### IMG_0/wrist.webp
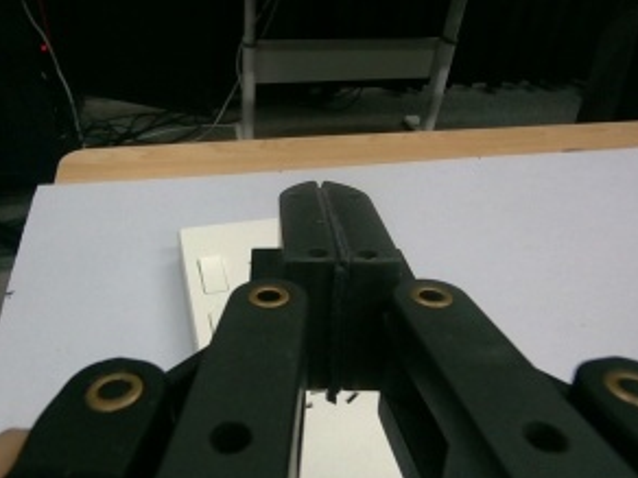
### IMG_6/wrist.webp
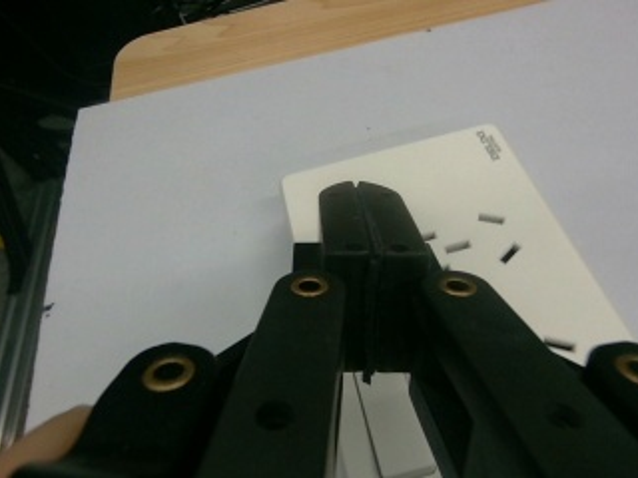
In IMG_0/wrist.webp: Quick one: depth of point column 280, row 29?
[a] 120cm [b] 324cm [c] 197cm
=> c
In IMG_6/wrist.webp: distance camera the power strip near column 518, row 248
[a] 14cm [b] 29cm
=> a
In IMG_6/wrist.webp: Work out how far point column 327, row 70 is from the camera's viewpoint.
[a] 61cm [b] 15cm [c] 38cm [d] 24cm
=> d
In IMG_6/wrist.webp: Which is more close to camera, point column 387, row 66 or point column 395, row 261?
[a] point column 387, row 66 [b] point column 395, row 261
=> b
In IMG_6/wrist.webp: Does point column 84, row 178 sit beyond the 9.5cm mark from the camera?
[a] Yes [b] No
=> a
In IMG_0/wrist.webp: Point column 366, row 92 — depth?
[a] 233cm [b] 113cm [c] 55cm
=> a
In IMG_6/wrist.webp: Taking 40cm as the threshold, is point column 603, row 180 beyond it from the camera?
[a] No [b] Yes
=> a
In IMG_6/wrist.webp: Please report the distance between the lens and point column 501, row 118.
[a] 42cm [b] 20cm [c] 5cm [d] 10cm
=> b
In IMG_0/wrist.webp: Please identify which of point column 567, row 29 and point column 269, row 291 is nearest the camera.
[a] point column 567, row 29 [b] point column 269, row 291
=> b
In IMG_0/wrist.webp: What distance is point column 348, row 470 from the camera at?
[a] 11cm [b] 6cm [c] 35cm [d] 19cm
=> d
